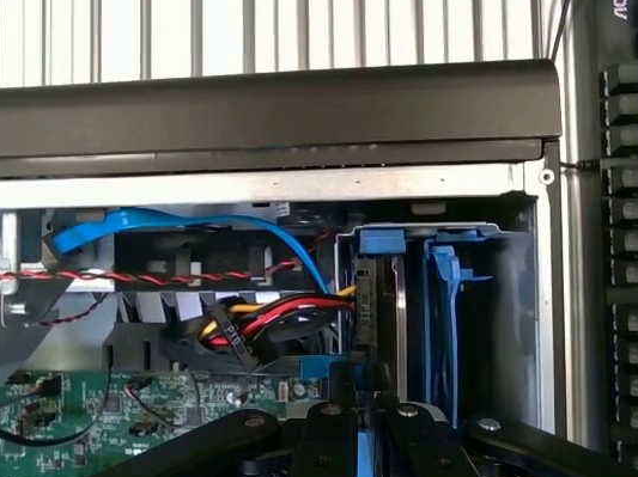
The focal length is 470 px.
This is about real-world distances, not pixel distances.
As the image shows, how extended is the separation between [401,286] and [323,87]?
0.254 ft

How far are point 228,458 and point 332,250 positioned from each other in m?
0.14

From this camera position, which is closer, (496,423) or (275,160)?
(496,423)

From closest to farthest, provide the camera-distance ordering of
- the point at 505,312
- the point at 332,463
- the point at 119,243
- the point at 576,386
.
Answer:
1. the point at 332,463
2. the point at 505,312
3. the point at 119,243
4. the point at 576,386

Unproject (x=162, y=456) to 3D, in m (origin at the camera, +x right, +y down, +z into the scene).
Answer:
(-0.031, 0.043, 0.091)

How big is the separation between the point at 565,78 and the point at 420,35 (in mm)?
104

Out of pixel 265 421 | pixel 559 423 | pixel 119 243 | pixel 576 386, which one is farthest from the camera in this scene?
pixel 576 386

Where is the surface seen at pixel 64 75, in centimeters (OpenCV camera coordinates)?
(-19.6, -12.5, 36.3)

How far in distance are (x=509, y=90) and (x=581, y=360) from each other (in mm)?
234

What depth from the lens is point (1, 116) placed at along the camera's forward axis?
0.17m

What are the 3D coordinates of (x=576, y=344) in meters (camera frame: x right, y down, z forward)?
(0.174, 0.072, 0.313)

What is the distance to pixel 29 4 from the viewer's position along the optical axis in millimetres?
370

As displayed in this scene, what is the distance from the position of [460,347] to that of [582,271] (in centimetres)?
15.7

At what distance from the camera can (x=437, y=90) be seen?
157 mm

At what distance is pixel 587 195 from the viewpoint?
0.31 metres

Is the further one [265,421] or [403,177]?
[403,177]

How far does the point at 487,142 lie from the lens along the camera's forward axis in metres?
0.15

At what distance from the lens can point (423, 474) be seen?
3.17 inches

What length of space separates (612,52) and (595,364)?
20.2 centimetres

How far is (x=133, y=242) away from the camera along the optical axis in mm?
240

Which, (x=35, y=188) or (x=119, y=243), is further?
(x=119, y=243)

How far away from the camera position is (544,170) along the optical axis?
0.15 meters

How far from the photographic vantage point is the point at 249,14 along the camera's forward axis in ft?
1.16
